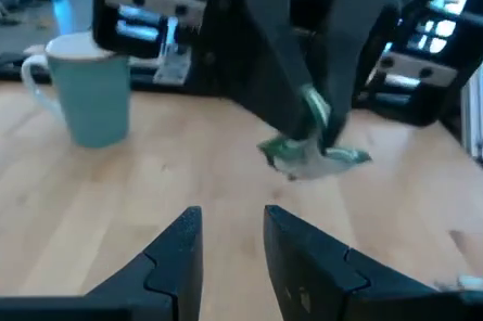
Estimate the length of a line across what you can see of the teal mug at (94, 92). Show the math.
True span ≈ 13.2 cm
Edges: (49, 43), (127, 128)
Span in pixels = √((127 − 49)² + (128 − 43)²) = 115 px
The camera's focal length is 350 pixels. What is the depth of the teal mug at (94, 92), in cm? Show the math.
Depth = focal length × true span / span in pixels = 350 × 13.2 / 115 = 40.2 cm
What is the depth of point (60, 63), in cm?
37.5
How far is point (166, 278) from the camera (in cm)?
6.3
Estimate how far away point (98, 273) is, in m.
0.292
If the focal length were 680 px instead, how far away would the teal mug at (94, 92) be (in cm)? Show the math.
Depth = focal length × true span / span in pixels = 680 × 13.2 / 115 = 78.1 cm
